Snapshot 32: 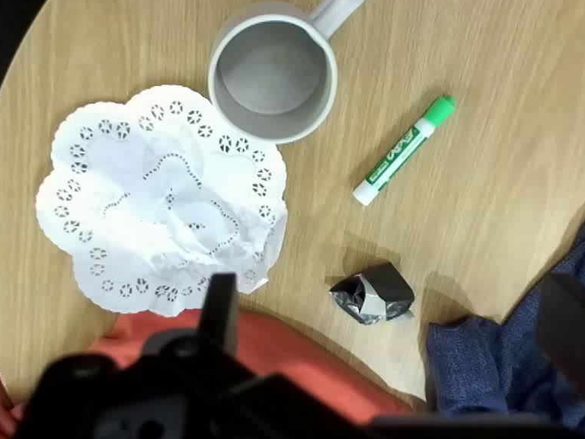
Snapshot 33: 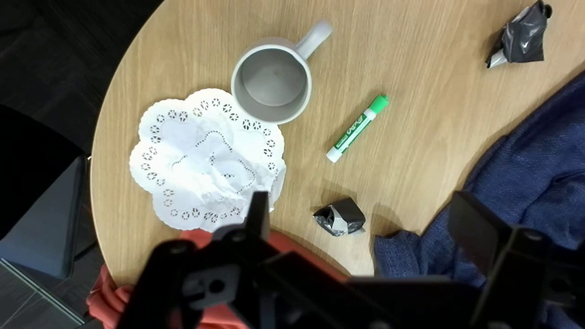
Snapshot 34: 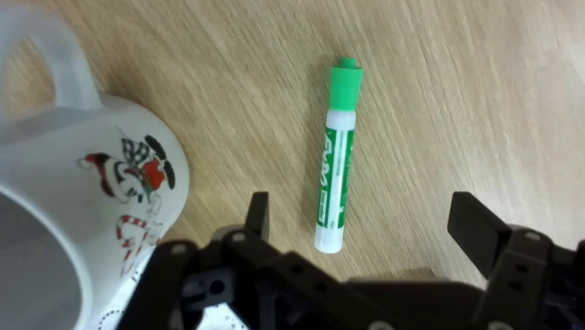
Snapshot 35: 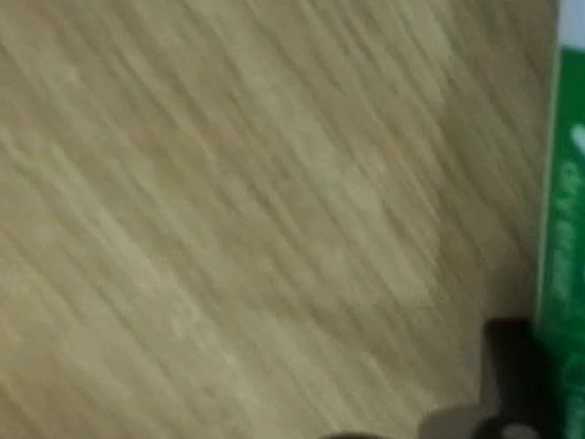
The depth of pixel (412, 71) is 14.5 cm.
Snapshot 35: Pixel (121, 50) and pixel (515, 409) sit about 7.2 cm from each other.
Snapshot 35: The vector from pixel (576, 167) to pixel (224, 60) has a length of 5.0 cm.
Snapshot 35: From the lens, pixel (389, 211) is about 15.3 cm away.
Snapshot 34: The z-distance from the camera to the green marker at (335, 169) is 18.4 cm.
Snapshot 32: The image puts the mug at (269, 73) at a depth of 46.7 cm.
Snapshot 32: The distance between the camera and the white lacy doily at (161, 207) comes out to 50.5 cm.
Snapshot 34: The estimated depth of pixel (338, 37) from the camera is 17.7 cm.
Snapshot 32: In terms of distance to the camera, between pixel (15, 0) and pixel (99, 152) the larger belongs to pixel (15, 0).
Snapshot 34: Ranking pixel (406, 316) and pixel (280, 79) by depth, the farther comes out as pixel (280, 79).
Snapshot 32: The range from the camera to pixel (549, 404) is 56.2 cm.
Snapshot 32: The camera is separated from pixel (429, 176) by 51.4 cm.
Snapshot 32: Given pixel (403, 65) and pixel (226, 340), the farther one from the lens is pixel (403, 65).
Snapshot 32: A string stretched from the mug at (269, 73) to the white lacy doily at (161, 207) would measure 15.4 cm.
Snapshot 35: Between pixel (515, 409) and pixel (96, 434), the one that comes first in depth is pixel (515, 409).
